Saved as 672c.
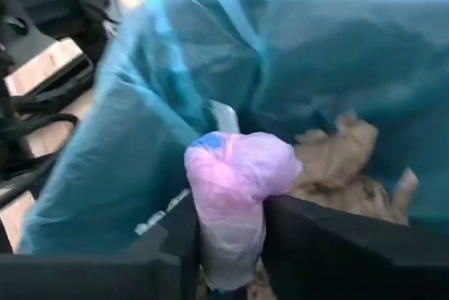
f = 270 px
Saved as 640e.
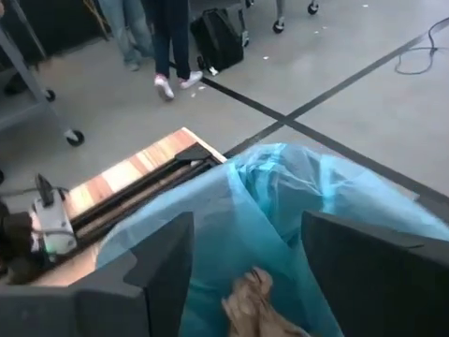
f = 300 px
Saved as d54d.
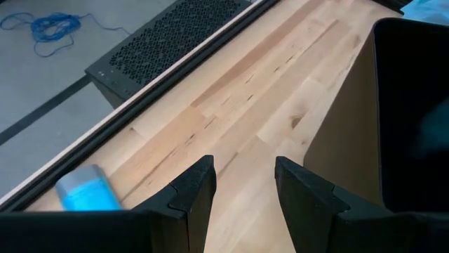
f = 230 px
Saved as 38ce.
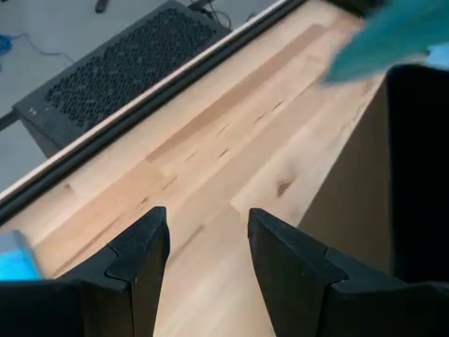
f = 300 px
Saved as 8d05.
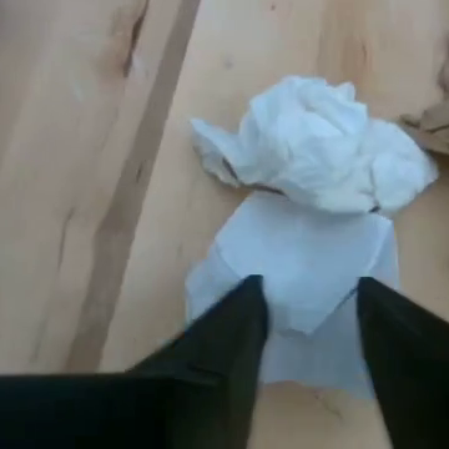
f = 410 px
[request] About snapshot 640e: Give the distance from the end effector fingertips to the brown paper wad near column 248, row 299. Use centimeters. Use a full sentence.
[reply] The gap between the jaw tips and the brown paper wad near column 248, row 299 is about 18.3 cm.
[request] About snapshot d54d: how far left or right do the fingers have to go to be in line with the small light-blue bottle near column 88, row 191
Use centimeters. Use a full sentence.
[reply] In the left-right direction, the small light-blue bottle near column 88, row 191 is displaced from the claw by 21.5 cm to the left.
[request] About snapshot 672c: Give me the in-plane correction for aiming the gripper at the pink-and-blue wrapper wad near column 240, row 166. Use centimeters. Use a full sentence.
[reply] To center the pink-and-blue wrapper wad near column 240, row 166 on the tool axis, the gripper moves 0.2 cm to the right and 2.3 cm up.
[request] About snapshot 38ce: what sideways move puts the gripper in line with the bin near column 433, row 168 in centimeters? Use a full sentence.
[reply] The TCP must translate sideways to align with the bin near column 433, row 168, by 21.4 cm to the right.
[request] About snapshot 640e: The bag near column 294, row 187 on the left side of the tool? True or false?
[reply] false
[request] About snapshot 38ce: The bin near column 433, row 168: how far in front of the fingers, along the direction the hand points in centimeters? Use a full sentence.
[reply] Only counting the approach direction, the bin near column 433, row 168 is forward of the fingertip plane by 15.7 cm.
